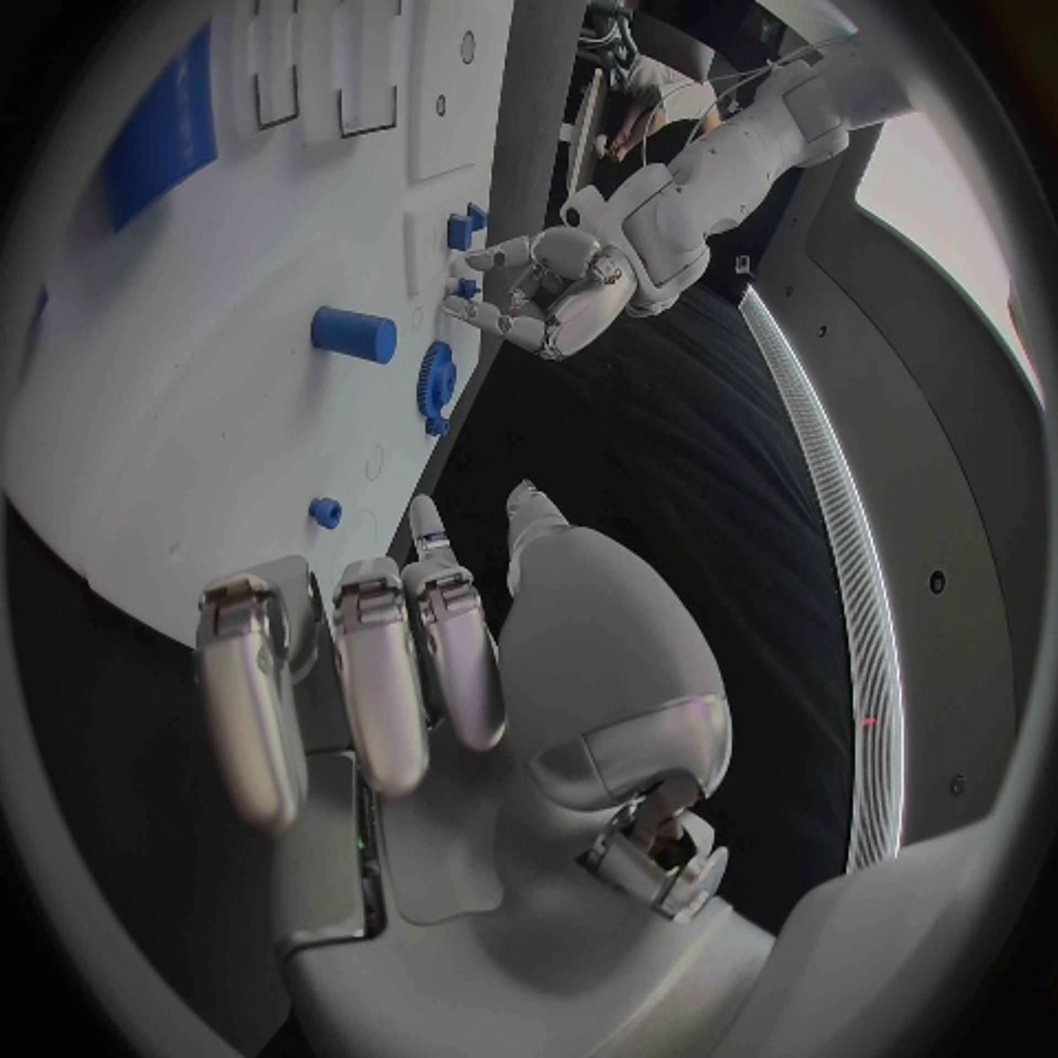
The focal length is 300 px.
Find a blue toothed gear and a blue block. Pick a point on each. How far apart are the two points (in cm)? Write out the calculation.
Blue toothed gear: pixel (439, 373), depth ≈ 25.7 cm
Blue block: pixel (362, 336), depth ≈ 9.9 cm
Difference across the image ≈ 5.5 cm
Depth difference = 25.7 − 9.9 = 15.8 cm
Total distance = √(difference across the image² + depth difference²) = √(5.5² + 15.8²) = 16.7 cm
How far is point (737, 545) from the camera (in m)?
0.91
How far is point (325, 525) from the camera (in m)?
0.13
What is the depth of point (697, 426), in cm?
109.9
